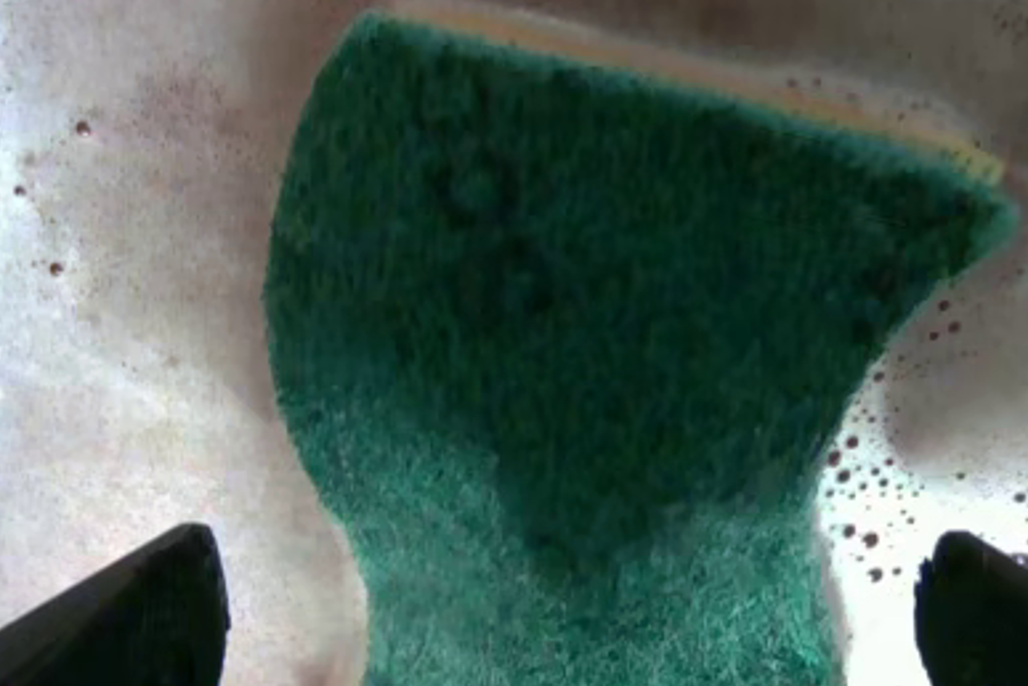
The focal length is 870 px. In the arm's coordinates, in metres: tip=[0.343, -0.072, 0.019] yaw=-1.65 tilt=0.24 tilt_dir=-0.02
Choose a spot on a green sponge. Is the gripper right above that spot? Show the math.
Green sponge: pixel (593, 453)
Spot straight below the gripper: (565, 575)
Offset right in the image: about 0.003 m
Offset up in the image: about 0.017 m
Image right, in the arm's axes = (cos(yaw), sin(yaw)) = (cos(-1.65), sin(-1.65)) = (-0.079, -0.997)
Image up, in the arm's axes = (-sin(yaw), cos(yaw)) = (0.997, -0.079)
Move = offset right * image right + offset up * image up = 0.003 * (-0.079, -0.997) + 0.017 * (0.997, -0.079) = (0.017, -0.004) m
New position = tip + move = (0.343, -0.072) + (0.017, -0.004) = (0.360, -0.076) m
Length of the move = sqrt(0.017^2 + (-0.004)^2) = 0.017 m
Lined up (within 0.02 m)? 0.017 < 0.02, so yes
